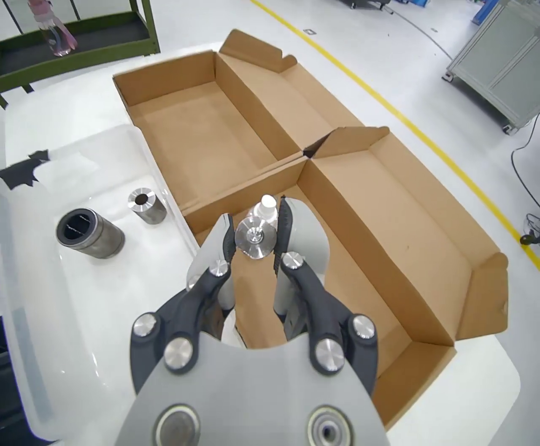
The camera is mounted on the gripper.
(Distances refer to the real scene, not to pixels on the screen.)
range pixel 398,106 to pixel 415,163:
165.3 cm
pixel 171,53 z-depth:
50.0 cm
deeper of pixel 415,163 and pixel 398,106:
pixel 398,106
